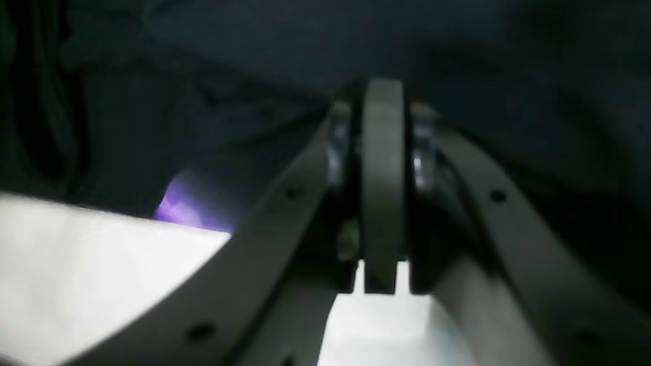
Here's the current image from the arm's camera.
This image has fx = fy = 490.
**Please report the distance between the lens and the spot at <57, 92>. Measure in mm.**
Somewhere near 274 mm.

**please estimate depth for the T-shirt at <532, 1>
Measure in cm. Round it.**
Somewhere near 15 cm.

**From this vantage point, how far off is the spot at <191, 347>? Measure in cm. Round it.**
The spot at <191, 347> sits about 6 cm away.

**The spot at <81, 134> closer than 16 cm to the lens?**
No

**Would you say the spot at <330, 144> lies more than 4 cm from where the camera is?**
Yes

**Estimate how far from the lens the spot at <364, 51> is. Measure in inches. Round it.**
Depth: 7 in.

